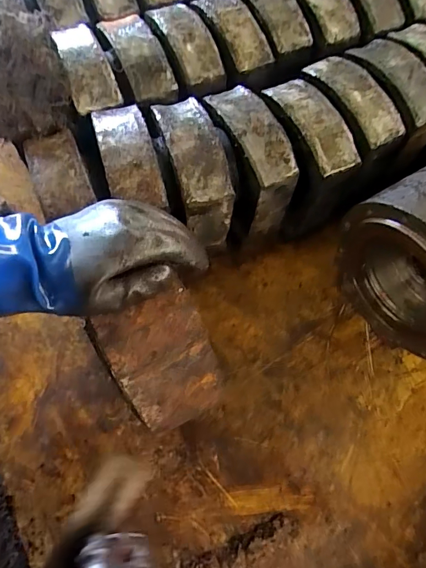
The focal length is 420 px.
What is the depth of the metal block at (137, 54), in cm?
57.1
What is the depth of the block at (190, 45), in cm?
58.6
